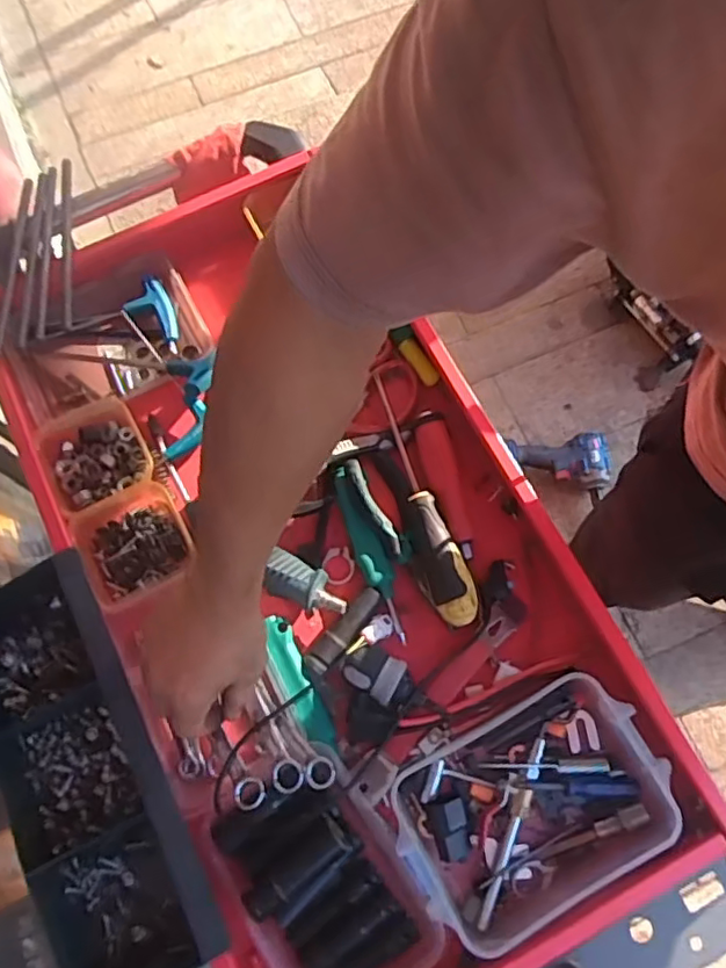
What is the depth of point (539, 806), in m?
0.468
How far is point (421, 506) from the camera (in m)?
0.551
